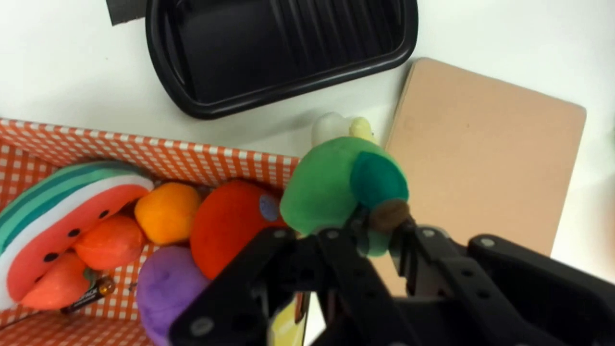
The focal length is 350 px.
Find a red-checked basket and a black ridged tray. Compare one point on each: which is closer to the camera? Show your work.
Red-checked basket: at (216, 160), depth ≈ 26.5 cm
Black ridged tray: at (231, 58), depth ≈ 35.0 cm
Depths: 26.5 < 35.0
Answer: red-checked basket
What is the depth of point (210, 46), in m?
0.35
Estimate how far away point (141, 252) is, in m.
0.31
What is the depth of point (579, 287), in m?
0.10
